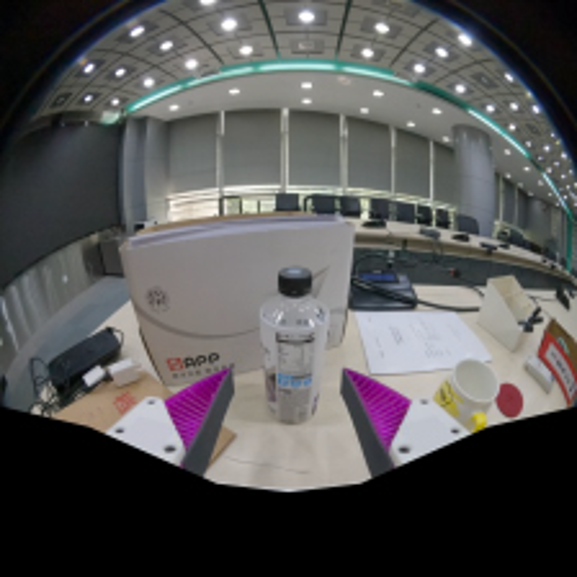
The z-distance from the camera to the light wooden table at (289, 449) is 8.3 inches.
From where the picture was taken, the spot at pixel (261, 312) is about 8.2 inches away.
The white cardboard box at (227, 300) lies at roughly 10.5 inches from the camera.
